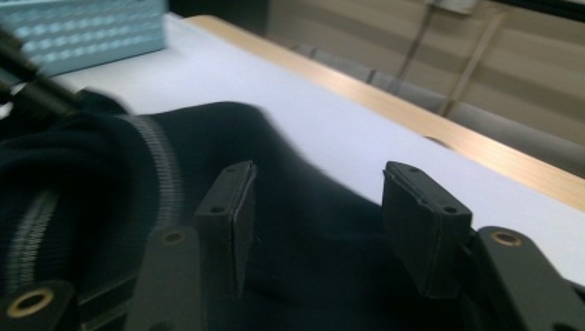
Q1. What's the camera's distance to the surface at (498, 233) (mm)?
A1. 65

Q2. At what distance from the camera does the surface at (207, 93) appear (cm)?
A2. 37

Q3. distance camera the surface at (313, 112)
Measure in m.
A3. 0.36

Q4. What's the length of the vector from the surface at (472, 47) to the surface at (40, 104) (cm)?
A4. 142

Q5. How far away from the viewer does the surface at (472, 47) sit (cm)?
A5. 121

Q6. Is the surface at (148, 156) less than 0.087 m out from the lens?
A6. no

